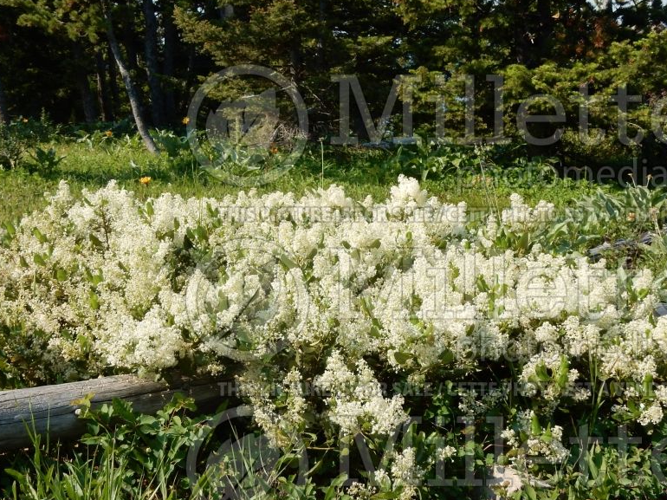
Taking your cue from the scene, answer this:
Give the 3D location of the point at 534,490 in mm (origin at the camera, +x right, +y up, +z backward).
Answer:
(716, -859, -2287)

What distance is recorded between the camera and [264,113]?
10.2m

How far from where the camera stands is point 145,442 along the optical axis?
248cm

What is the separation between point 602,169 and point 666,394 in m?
7.03

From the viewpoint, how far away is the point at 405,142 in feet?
34.6

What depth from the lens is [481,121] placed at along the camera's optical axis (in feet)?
29.8

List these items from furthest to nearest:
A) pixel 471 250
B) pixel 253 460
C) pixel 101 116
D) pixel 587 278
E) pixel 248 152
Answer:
pixel 101 116
pixel 248 152
pixel 471 250
pixel 587 278
pixel 253 460

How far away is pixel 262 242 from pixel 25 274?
1.25 meters

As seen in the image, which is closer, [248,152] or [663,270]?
[663,270]

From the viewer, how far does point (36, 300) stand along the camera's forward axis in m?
2.99

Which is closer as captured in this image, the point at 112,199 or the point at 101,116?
the point at 112,199

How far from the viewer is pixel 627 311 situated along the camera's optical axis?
2973 millimetres

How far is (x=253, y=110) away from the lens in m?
10.3

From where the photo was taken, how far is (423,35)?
1002 centimetres

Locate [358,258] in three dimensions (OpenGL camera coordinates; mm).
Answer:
(127, -46, -3344)

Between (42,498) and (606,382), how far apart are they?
7.72 ft

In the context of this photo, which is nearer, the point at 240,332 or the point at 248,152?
the point at 240,332

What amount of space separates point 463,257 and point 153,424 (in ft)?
5.78

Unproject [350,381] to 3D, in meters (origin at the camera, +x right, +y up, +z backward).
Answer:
(0.07, -0.51, -2.48)

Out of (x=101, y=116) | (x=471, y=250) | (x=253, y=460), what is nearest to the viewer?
(x=253, y=460)

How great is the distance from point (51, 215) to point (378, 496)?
2614mm

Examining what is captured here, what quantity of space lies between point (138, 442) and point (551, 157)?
775 centimetres

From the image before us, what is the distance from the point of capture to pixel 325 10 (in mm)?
10025
